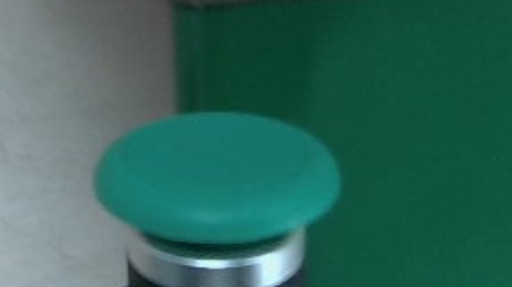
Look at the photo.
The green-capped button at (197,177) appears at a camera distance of 5.0 in.
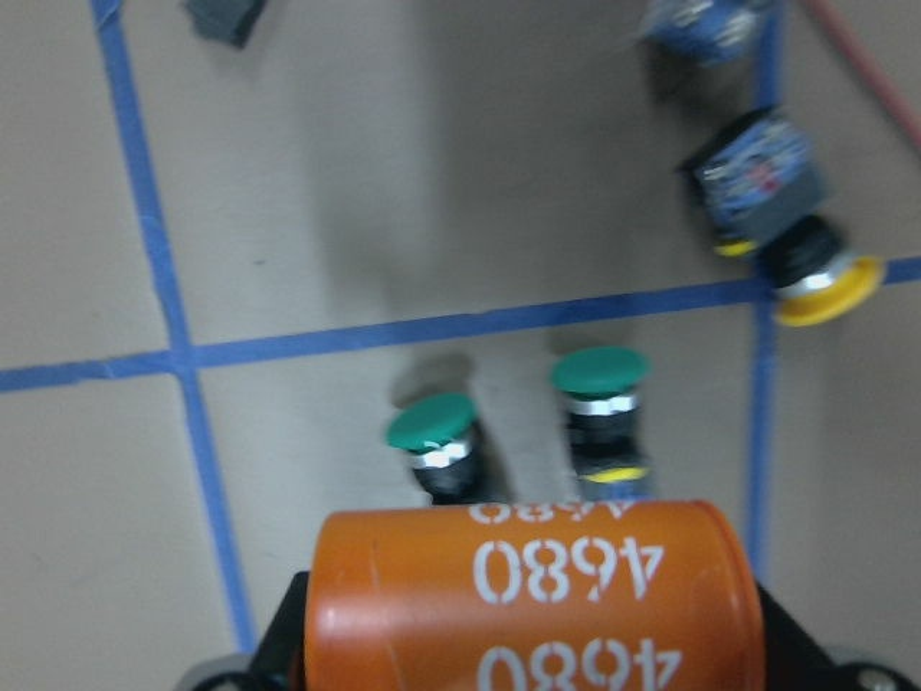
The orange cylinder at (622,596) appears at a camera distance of 4.3 in.
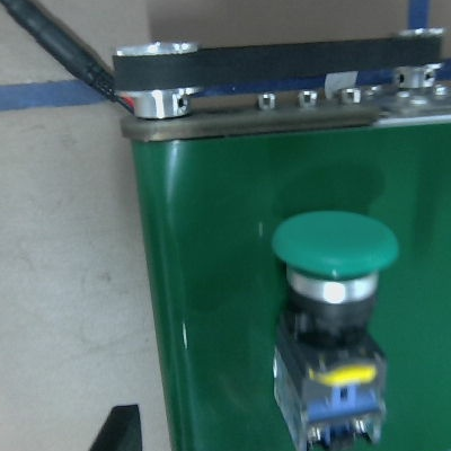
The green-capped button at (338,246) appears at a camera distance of 6.6 in.
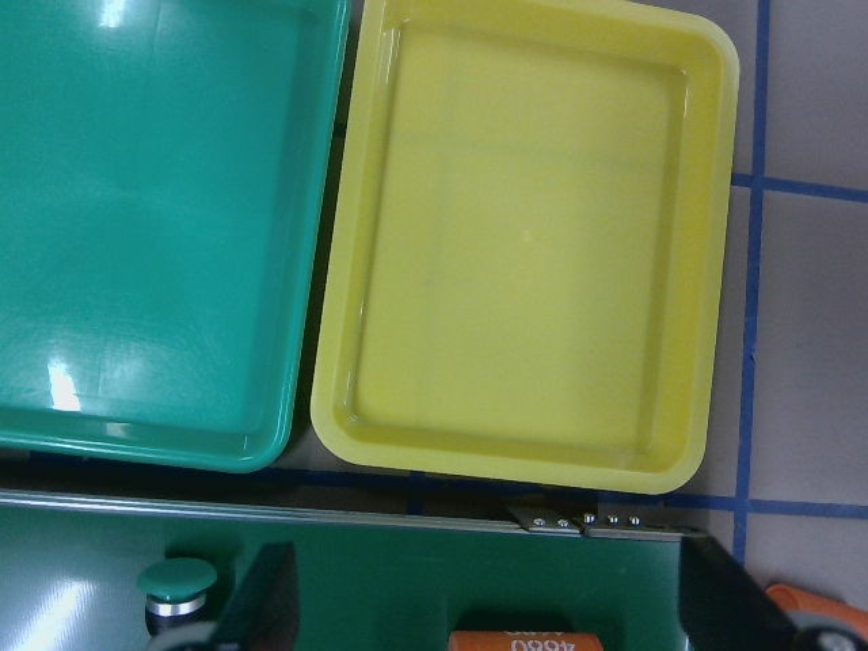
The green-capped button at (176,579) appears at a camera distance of 13.4 in.
